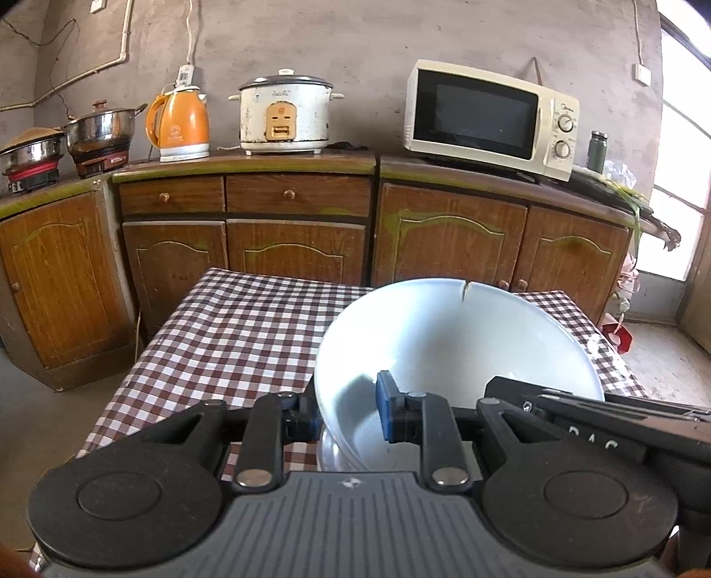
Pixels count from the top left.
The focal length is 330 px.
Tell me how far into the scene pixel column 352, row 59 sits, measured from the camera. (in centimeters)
Close to 96.1 cm.
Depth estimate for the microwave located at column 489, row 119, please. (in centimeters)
68.9 cm.
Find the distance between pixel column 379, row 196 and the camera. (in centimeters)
Somewhere near 75.8 cm.
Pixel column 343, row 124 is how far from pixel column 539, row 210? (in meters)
I get 0.753 m.
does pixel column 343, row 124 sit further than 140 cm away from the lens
no
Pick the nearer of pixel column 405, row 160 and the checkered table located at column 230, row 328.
Looks like the checkered table located at column 230, row 328.
